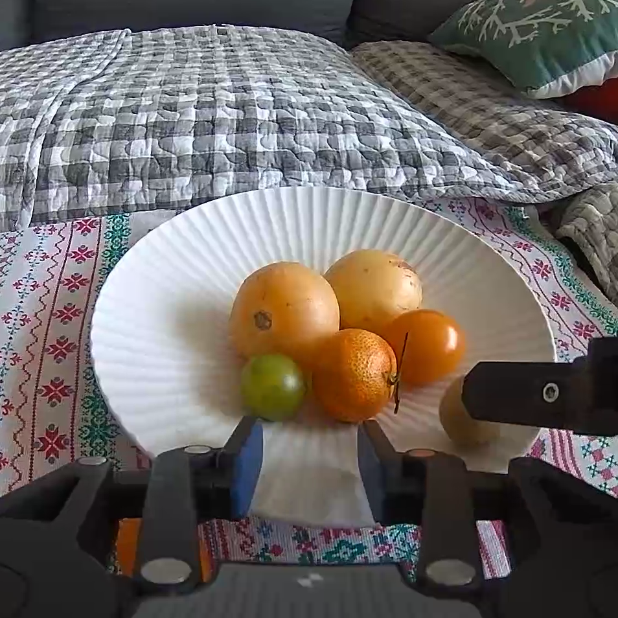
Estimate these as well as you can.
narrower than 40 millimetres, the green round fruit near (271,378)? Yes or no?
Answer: Yes
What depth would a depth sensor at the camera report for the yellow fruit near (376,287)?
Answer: The depth is 223 millimetres.
